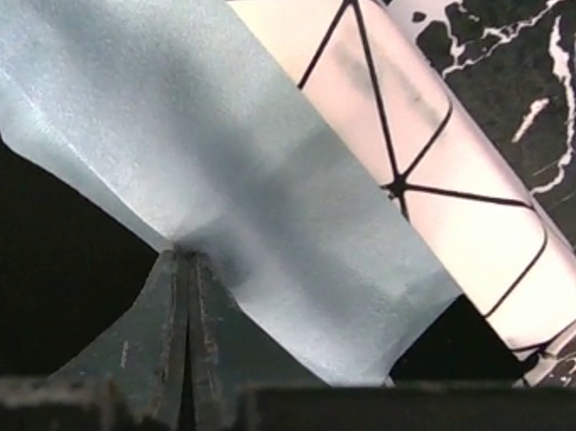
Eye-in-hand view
Query: depth from camera for the surface at [527, 218]
Result: 0.133 m
Query: depth from camera for the surface at [559, 305]
Result: 0.141 m
Query: depth from camera for the surface at [419, 217]
Result: 0.124 m
Query: depth from camera for the surface at [306, 169]
Result: 0.142 m
